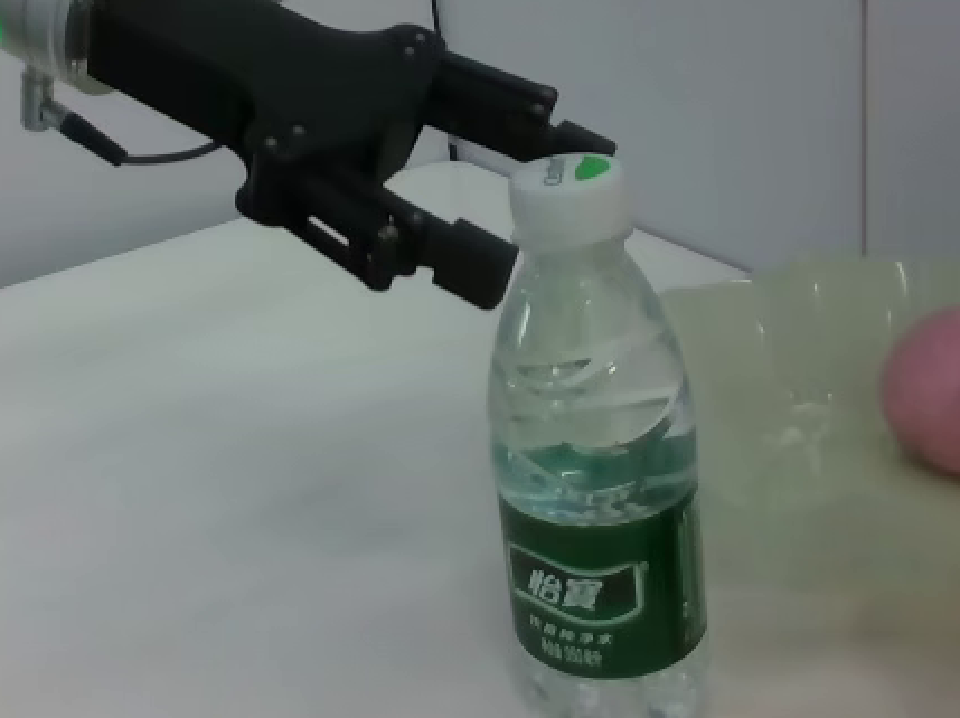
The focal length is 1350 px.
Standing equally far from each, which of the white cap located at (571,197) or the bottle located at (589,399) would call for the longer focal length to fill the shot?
the white cap

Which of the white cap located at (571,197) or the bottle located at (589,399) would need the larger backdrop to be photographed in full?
the bottle

